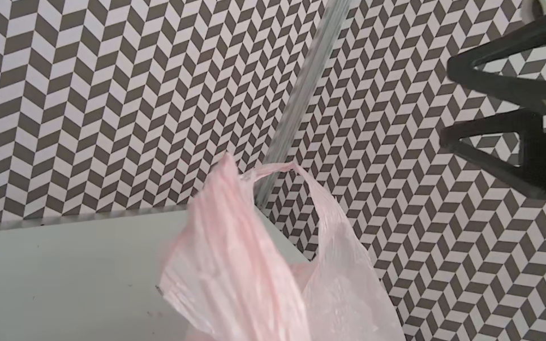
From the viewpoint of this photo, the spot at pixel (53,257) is 51.4 centimetres away.
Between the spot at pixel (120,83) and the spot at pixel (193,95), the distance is 12.5 centimetres.
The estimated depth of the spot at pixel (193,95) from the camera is 64.4 centimetres.
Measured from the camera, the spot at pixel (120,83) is 55.2 centimetres away.
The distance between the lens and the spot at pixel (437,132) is 62.6 centimetres.
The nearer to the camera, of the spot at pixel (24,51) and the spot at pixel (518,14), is the spot at pixel (24,51).
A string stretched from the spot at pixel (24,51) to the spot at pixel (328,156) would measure 52.4 centimetres.
